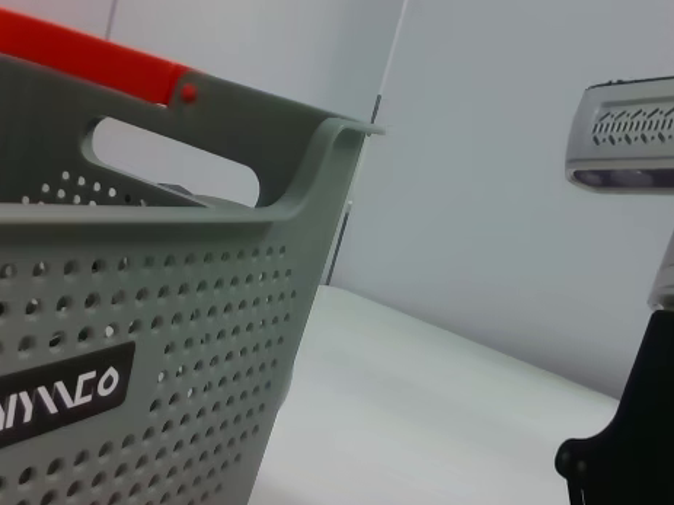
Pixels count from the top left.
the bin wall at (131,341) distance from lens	27 centimetres
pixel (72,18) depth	54 centimetres
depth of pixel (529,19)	84 centimetres
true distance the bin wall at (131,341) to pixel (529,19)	66 centimetres
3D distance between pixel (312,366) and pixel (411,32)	38 centimetres
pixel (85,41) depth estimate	48 centimetres
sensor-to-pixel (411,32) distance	88 centimetres
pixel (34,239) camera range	22 centimetres
